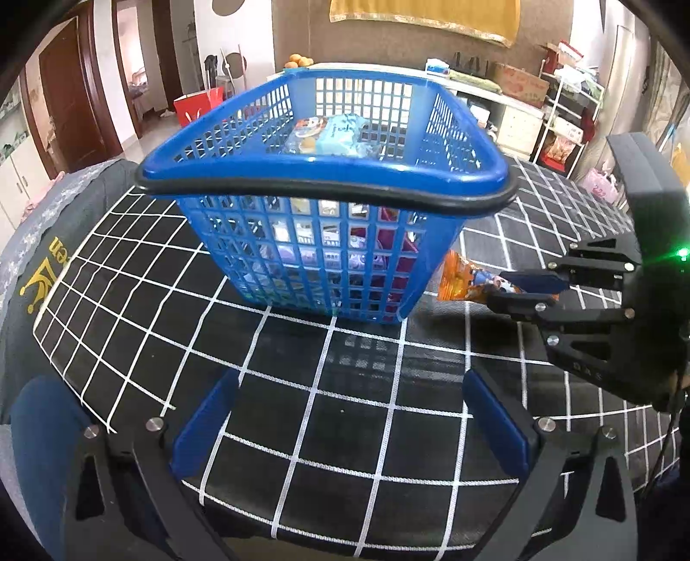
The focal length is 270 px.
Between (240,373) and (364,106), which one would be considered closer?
(240,373)

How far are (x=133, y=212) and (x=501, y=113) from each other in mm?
1772

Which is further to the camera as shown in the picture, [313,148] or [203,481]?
[313,148]

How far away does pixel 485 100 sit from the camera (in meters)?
1.135

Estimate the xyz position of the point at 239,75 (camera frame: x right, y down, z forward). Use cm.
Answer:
(-83.7, -163.2, 139.0)

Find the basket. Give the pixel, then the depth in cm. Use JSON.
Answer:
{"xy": [324, 186], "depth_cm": 7.7}

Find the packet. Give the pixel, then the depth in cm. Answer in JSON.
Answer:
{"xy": [464, 283], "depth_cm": 17.2}

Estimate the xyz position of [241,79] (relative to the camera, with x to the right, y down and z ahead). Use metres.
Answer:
(-0.824, -1.607, 1.425)

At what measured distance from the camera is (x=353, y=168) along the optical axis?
0.075 meters

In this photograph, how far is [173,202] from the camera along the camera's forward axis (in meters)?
0.284

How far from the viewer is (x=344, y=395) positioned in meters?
0.157

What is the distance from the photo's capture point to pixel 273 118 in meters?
0.212

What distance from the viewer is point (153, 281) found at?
207 millimetres

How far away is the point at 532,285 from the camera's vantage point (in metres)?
0.156

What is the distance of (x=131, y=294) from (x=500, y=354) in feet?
1.102

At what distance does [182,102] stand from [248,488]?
2.148 metres

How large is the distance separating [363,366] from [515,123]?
1749 mm

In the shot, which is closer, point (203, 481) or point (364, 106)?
point (203, 481)

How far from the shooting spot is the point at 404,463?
131 mm
